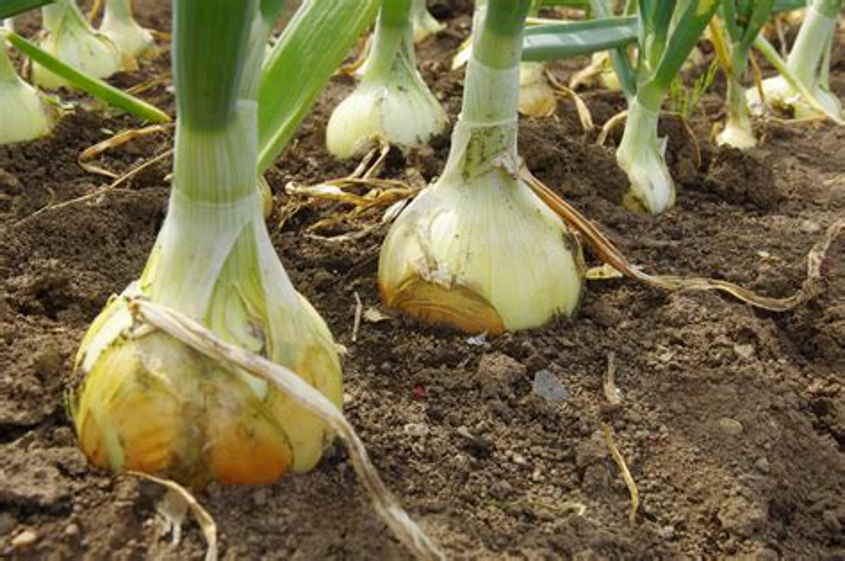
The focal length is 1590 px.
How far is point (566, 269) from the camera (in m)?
1.036
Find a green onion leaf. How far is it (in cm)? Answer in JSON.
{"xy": [578, 38], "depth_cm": 117.7}
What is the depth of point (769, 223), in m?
1.223
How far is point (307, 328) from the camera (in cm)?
87.9
